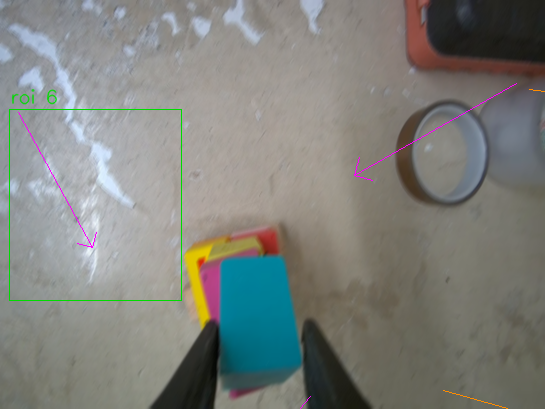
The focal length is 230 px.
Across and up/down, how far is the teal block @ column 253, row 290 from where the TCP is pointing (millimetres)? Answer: 1 to the left; 16 up
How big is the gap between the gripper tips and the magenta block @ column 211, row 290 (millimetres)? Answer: 27
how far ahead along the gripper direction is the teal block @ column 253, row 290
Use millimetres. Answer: 7
